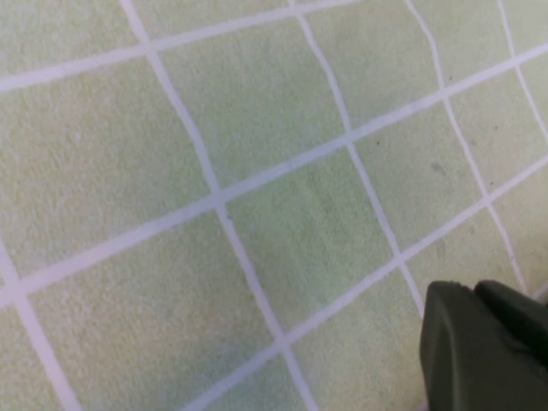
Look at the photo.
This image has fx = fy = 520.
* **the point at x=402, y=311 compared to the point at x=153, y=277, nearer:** point at x=153, y=277
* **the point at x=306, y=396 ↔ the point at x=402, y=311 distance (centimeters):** 4
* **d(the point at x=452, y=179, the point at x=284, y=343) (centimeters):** 8
